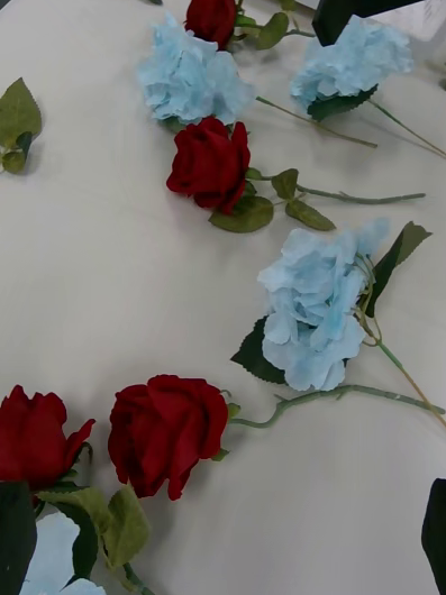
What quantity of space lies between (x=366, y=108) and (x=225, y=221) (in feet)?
1.001

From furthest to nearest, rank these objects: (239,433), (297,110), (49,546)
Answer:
1. (297,110)
2. (239,433)
3. (49,546)

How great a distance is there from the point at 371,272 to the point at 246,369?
5.45 inches

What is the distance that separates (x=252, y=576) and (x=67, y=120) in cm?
45.5

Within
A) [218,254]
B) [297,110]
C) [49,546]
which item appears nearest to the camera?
[49,546]

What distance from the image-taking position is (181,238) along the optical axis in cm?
43.3

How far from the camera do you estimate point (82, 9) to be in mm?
545

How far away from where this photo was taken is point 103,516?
0.906 ft

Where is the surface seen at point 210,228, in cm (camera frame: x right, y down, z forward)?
(-1.2, -7.1, 44.5)

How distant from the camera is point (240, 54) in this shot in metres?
0.579

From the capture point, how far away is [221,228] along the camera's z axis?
44.8 centimetres

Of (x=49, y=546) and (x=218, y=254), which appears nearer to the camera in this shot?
(x=49, y=546)

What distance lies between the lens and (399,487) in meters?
0.377

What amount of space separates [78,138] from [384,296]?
0.362 meters

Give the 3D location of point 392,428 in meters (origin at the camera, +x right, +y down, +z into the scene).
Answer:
(0.153, 0.118, 0.399)

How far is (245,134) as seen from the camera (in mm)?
411

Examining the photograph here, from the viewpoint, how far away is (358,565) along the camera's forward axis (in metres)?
0.345

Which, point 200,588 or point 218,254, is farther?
point 218,254

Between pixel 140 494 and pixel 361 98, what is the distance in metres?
0.475

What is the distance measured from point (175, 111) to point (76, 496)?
358mm

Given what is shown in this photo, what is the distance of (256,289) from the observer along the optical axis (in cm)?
42.8

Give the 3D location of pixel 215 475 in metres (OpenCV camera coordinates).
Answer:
(-0.006, 0.138, 0.348)

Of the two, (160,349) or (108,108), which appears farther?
(108,108)
